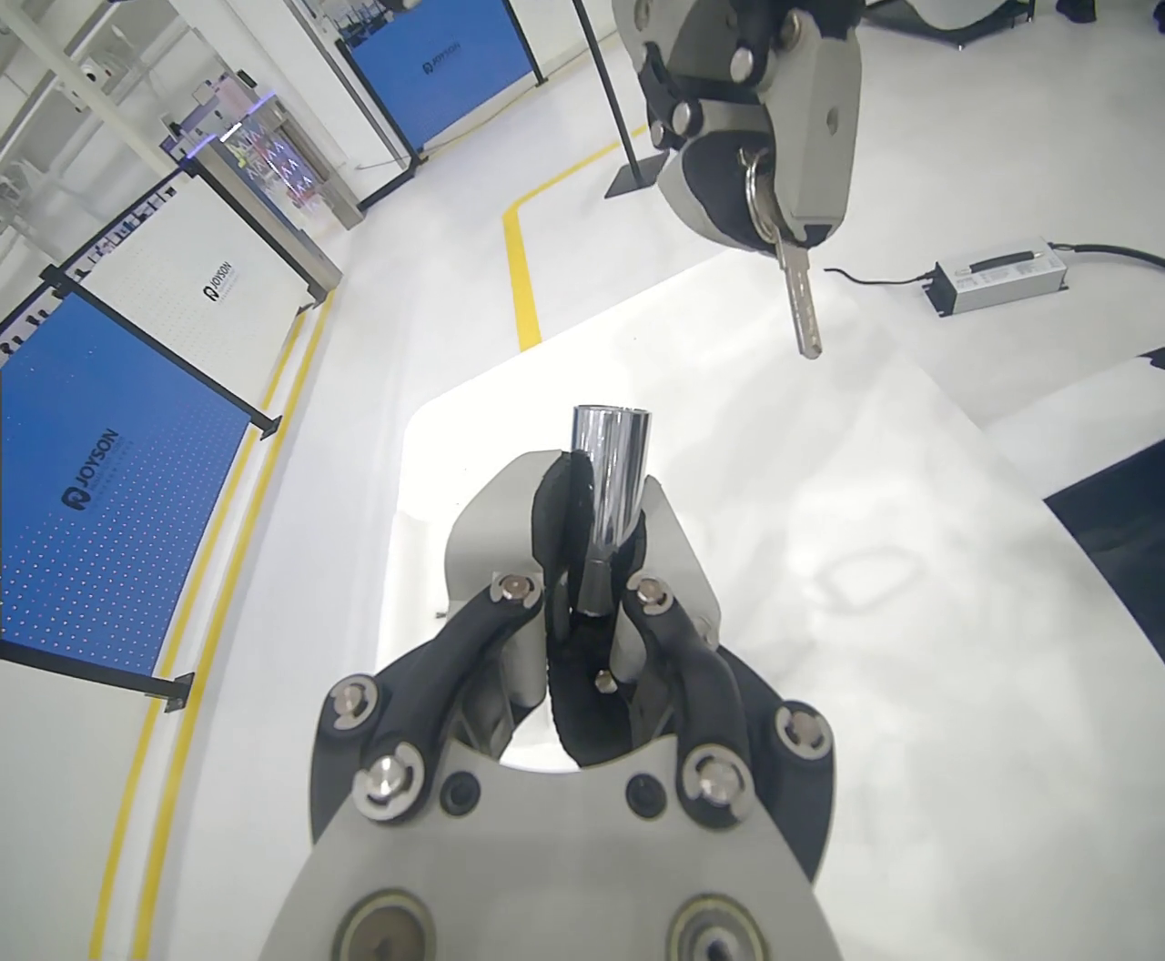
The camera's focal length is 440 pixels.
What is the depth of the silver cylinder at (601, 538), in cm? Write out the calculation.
True size ≈ 5.0 cm
Edge pixels: (595, 615), (613, 407)
Apparent size = √((613 - 595)² + (615 - 407)²) = 209 px
Depth = focal length × true size / apparent size = 440 × 5.0 / 209 = 10.5 cm
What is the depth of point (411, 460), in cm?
64.5
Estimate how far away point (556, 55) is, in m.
3.884
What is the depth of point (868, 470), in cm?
35.2
